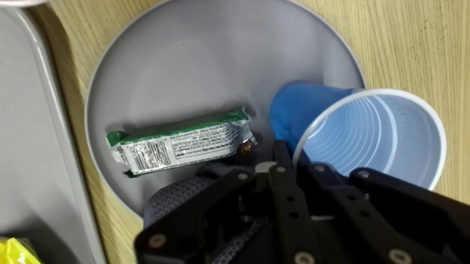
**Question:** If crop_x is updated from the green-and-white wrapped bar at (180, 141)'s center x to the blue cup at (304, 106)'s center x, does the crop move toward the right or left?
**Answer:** right

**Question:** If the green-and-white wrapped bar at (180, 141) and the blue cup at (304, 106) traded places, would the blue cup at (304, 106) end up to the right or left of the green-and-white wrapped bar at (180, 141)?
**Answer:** left

